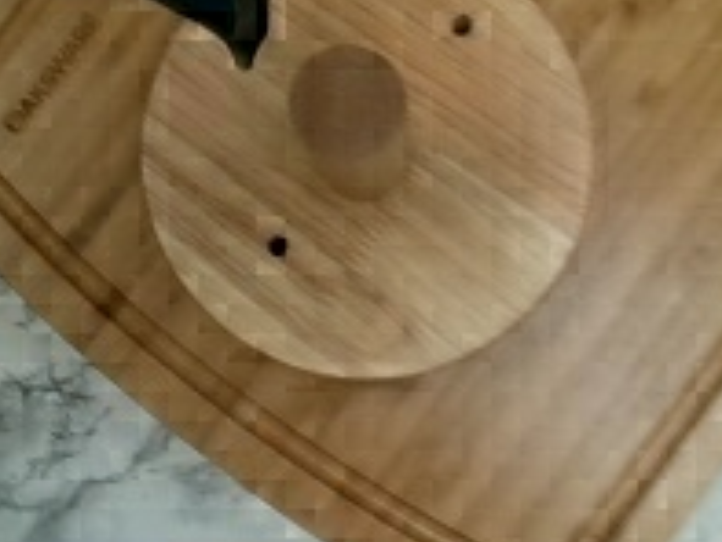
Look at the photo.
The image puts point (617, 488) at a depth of 36.7 centimetres.
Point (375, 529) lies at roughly 36.9 centimetres from the camera.
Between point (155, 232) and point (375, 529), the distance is 12.3 centimetres.
